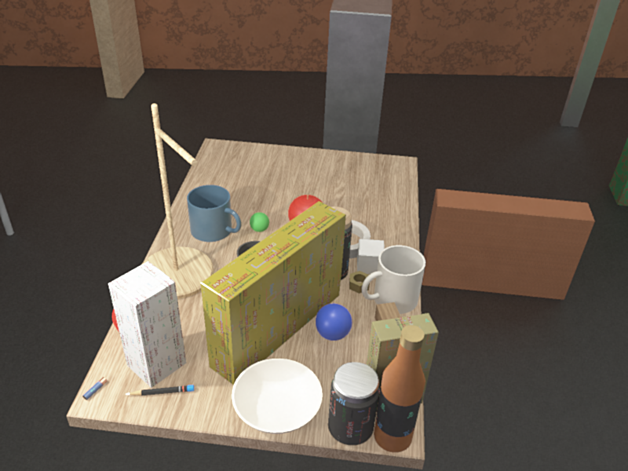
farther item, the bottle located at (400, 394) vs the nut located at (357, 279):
The nut
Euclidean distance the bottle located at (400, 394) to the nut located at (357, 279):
40.1 centimetres
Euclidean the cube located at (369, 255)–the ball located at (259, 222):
25.3 centimetres
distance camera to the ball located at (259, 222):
133.7 centimetres
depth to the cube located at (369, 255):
124.1 centimetres
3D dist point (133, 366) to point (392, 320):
43.7 centimetres
